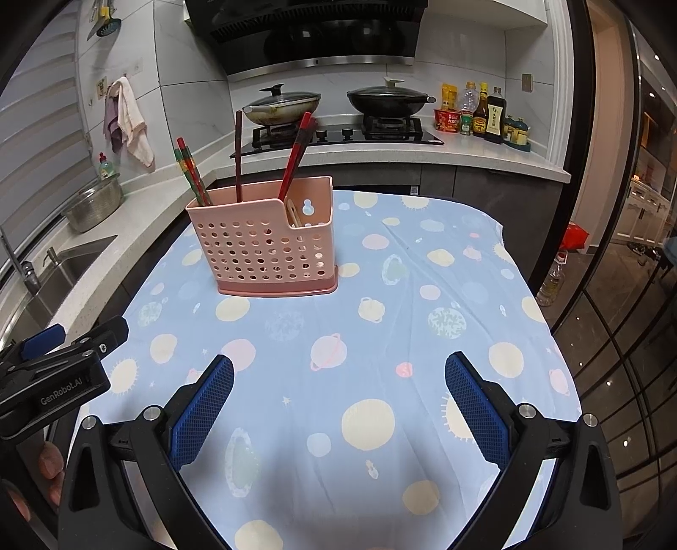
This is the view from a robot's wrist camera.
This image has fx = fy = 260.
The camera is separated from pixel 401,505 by 6.4 in.
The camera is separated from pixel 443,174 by 29.4 in.
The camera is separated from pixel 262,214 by 11.0 in.
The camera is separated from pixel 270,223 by 11.3 in.
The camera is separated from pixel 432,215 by 19.7 in.
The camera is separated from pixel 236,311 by 13.5 in.
